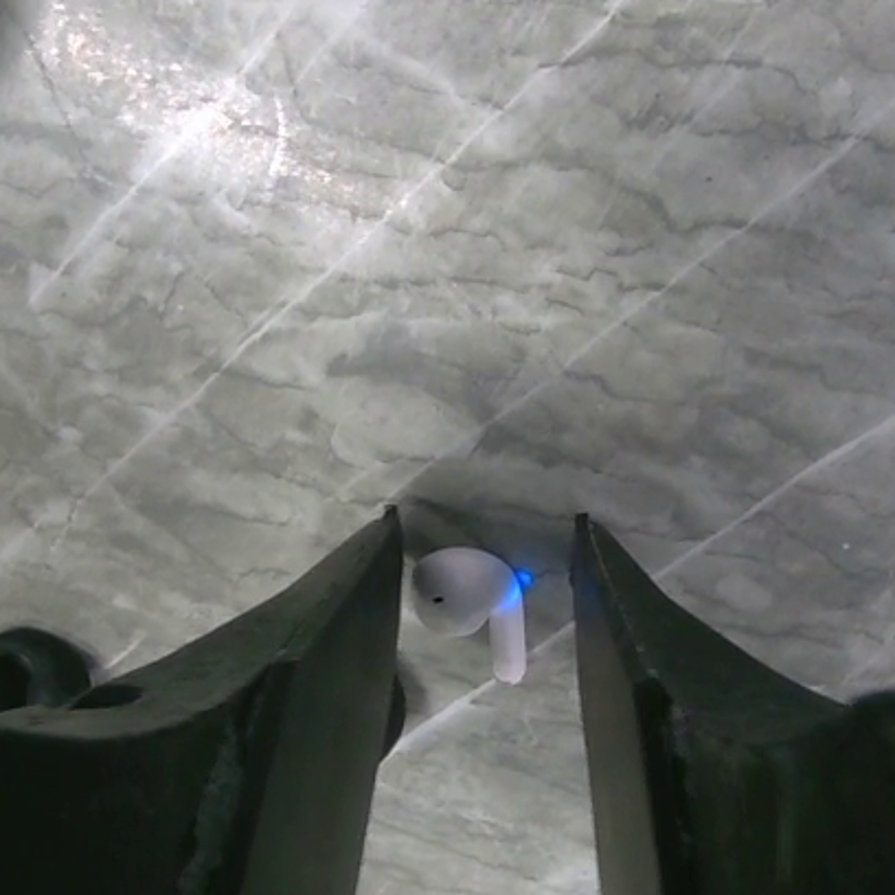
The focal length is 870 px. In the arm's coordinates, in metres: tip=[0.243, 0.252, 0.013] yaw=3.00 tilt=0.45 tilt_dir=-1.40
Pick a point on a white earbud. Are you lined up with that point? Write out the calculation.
White earbud: pixel (461, 593)
Where the gripper would land: (487, 532)
Offset right in the picture ≈ -0.003 m
Offset up in the picture ≈ -0.009 m
Picture right, in the arm's axes = (cos(yaw), sin(yaw)) = (cos(3.00), sin(3.00)) = (-0.990, 0.141)
Picture up, in the arm's axes = (-sin(yaw), cos(yaw)) = (-0.141, -0.990)
Move = offset right * picture right + offset up * picture up = -0.003 * (-0.990, 0.141) + (-0.009) * (-0.141, -0.990) = (0.004, 0.008) m
Target = tip + move = (0.243, 0.252) + (0.004, 0.008) = (0.247, 0.260) m
Length of the move = sqrt(0.004^2 + 0.008^2) = 0.009 m
Lined up (within 0.02 m)? 0.009 < 0.02, so yes
